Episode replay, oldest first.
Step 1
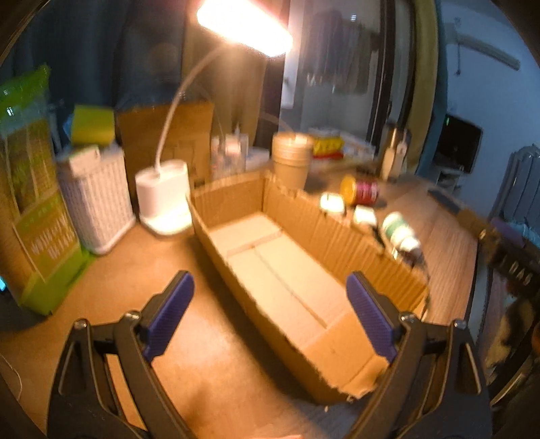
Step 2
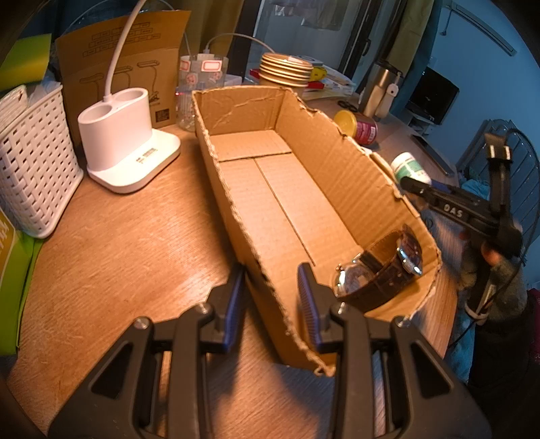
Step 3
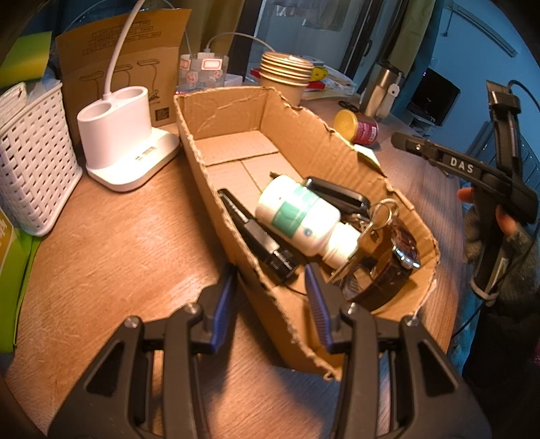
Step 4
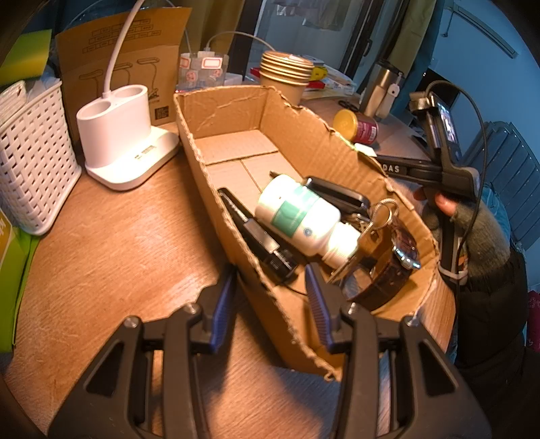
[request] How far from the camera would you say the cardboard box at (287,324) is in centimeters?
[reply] 7.1
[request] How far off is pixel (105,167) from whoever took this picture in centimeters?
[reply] 16.0
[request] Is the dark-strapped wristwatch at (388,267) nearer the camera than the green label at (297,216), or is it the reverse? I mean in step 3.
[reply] dark-strapped wristwatch
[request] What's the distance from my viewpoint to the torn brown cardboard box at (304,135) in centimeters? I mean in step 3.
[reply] 20.5
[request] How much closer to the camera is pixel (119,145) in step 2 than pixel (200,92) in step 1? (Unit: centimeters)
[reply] 20.0
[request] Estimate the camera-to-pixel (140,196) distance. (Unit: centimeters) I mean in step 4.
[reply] 16.4
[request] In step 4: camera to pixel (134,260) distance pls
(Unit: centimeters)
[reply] 13.0
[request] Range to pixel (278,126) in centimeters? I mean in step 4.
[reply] 23.3
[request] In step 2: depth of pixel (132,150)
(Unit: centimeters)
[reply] 18.6
